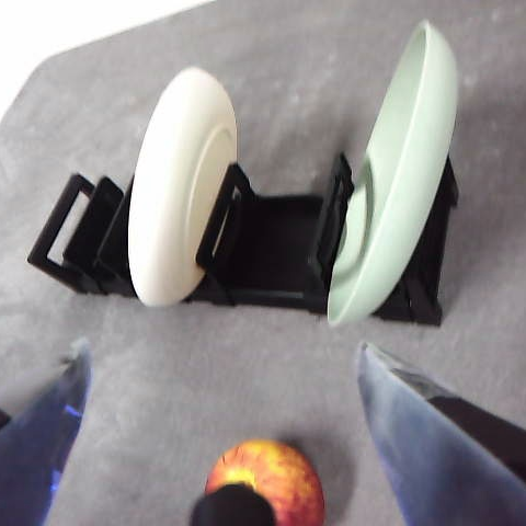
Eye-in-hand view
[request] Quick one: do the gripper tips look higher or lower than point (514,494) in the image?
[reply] Higher
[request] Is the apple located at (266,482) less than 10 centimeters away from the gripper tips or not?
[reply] No
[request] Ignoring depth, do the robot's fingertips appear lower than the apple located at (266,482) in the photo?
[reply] No
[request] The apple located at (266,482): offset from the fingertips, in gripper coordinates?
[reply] Right: 2.5 centimeters, down: 16.0 centimeters and forward: 11.5 centimeters
